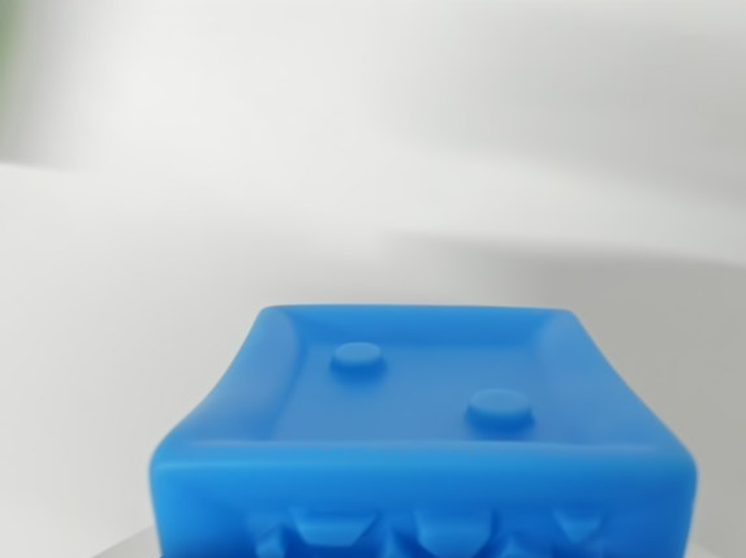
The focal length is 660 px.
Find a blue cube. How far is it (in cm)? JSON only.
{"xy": [392, 465], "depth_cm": 7.0}
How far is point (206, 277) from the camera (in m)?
0.187
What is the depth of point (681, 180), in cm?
18.1
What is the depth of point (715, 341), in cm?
19.4
